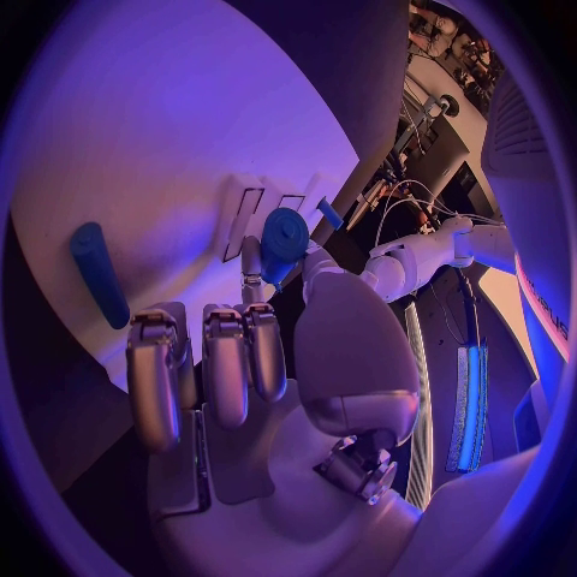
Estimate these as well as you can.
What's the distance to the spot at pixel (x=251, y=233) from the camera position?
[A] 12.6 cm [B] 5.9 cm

A

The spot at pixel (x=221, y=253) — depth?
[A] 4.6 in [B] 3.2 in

A

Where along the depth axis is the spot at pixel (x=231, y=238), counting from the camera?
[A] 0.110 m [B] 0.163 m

A

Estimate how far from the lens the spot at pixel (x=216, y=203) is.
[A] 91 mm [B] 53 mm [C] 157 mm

A

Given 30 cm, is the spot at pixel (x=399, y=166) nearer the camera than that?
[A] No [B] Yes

A

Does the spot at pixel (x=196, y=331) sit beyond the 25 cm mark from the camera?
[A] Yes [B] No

B

